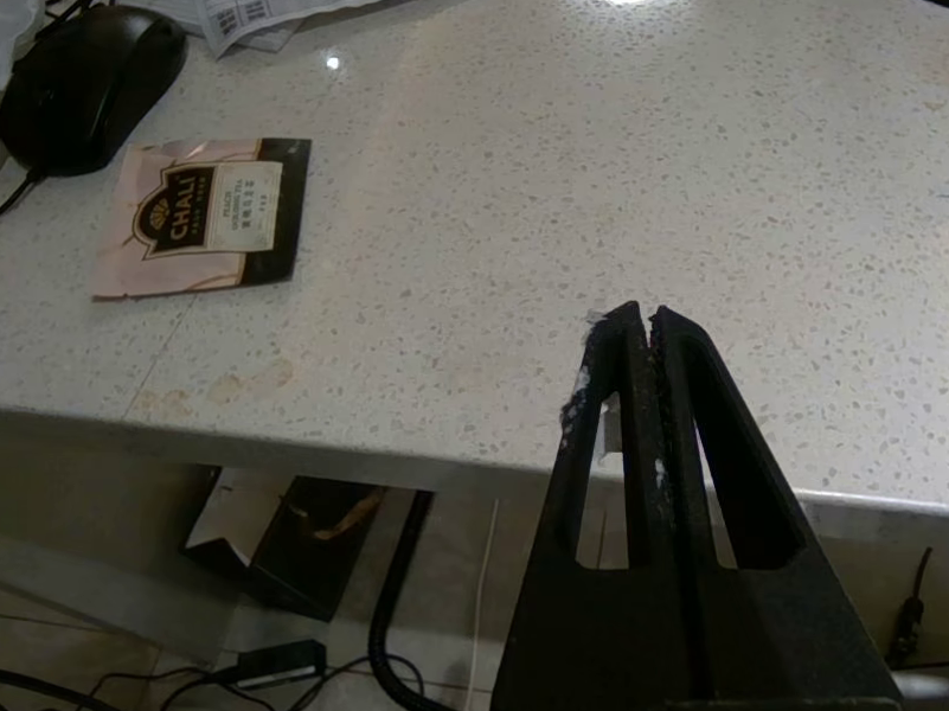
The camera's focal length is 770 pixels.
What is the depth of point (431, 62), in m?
0.425
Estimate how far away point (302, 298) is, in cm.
35.1
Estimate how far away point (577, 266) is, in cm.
34.5
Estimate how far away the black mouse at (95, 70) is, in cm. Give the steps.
Physical size: about 11.0 cm
Endpoints: (22, 163), (144, 10)
Apparent size = sqrt((144 - 22)^2 + (163 - 10)^2) = 196 px
Distance from the camera = focal length * physical size / apparent size = 770 * 11.0 / 196 = 43.2 cm
